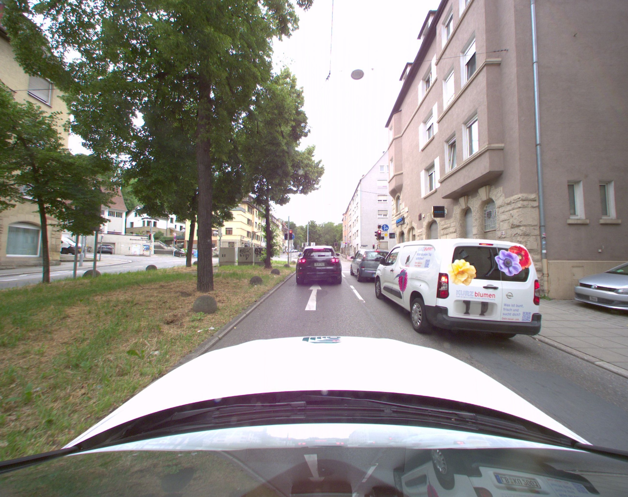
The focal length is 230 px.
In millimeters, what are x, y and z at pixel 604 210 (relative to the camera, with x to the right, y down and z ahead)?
(9566, -1203, 7870)

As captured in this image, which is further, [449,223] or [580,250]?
[449,223]

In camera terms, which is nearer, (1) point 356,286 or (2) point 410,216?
(1) point 356,286

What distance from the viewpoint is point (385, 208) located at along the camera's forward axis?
134ft

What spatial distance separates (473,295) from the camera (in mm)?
3820

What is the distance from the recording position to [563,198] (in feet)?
25.5

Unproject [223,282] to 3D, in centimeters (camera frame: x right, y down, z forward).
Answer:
(-344, 127, 854)

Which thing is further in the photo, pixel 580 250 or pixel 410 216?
pixel 410 216

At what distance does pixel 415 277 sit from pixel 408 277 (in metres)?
0.35

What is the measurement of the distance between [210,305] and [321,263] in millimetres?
5169

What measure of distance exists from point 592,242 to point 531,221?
204cm

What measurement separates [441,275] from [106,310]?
21.1 feet

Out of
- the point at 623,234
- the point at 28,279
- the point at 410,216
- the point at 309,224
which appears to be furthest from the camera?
the point at 309,224

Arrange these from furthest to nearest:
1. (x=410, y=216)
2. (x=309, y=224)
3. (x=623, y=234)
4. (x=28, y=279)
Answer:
(x=309, y=224), (x=410, y=216), (x=28, y=279), (x=623, y=234)

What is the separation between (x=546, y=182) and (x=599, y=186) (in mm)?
1899

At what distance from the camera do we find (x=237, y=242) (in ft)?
163

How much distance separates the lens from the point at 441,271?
155 inches

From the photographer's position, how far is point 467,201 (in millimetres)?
10803

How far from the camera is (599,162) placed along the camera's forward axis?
25.7ft

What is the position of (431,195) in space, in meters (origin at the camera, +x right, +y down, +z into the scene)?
(6.95, -3.13, 14.48)

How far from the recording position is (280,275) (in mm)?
12389

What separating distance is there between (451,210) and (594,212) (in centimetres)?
509

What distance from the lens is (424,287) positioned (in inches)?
168
